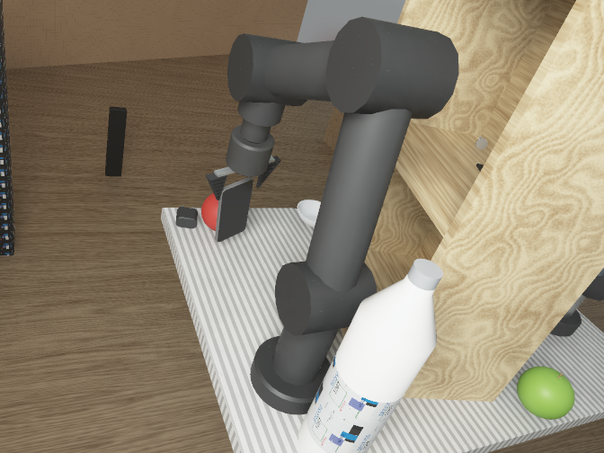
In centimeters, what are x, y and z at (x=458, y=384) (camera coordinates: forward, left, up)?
(75.7, -23.9, -24.2)

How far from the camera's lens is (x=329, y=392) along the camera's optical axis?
22.27 inches

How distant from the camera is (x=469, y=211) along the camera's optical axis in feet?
1.817

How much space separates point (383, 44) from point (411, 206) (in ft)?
1.915

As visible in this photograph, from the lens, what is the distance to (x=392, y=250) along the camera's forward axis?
3.457 feet

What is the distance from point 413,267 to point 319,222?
12.7 cm

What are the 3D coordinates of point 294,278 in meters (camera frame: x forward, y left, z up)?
(0.589, 0.010, -0.063)

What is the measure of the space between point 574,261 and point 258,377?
1.436 ft

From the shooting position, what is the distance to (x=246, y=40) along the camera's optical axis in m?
0.644

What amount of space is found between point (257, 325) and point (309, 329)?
0.229m

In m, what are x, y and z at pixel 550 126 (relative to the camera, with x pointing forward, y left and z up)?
(0.505, -0.250, 0.101)

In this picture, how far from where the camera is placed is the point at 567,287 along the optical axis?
0.662m

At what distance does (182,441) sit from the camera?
1.543m

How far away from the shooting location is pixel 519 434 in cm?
76.3

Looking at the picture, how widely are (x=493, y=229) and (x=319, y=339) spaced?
248mm

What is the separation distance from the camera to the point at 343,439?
0.572m

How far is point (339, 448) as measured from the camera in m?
0.582

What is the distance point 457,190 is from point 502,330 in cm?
20.6
